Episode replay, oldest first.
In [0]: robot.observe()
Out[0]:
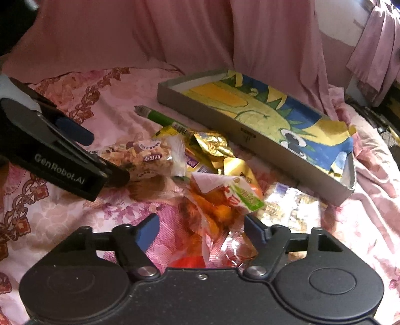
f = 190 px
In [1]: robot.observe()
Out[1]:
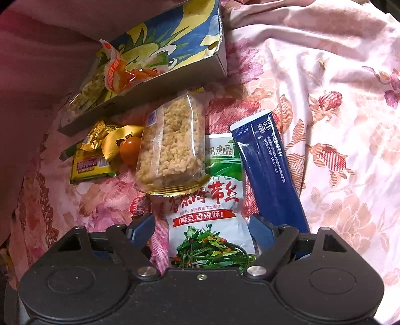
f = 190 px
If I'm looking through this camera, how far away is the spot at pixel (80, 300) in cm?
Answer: 3.6
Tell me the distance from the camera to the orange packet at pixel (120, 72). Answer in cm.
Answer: 17.6
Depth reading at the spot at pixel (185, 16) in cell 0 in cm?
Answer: 38.3
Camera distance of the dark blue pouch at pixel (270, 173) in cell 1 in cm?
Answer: 15.1
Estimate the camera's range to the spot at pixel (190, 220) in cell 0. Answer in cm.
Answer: 16.2
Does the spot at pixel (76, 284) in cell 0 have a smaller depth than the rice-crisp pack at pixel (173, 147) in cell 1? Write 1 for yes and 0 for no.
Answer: 1
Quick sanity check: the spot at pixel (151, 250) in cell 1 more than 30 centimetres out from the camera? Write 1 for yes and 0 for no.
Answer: 0
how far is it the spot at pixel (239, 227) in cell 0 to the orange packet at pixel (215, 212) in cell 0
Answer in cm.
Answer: 4.0
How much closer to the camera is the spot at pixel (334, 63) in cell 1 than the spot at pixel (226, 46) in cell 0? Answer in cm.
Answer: 31.7
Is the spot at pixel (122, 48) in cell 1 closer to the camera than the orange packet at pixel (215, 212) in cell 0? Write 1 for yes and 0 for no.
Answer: 0
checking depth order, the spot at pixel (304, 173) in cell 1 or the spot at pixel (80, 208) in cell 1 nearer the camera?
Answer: spot at pixel (304, 173) in cell 1
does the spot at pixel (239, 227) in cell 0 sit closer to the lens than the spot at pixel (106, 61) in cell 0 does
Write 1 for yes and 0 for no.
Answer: 1
